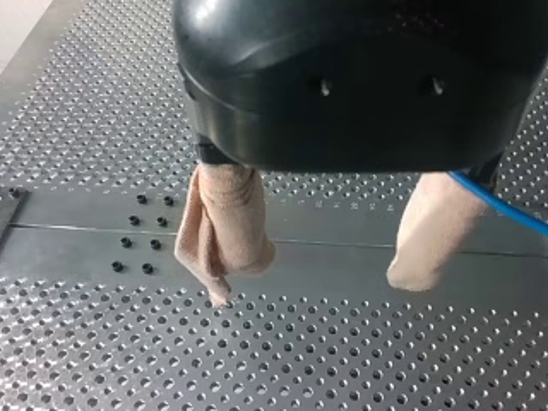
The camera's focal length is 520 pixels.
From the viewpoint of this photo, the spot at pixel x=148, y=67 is 755 mm away.
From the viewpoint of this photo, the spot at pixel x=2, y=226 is 570 mm away.
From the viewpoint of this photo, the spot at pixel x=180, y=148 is 646 mm away.
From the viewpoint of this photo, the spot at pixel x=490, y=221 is 551 mm away.
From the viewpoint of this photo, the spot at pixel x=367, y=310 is 488 mm away.
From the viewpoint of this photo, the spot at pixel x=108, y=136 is 664 mm away.
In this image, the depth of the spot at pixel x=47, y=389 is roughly 454 mm.
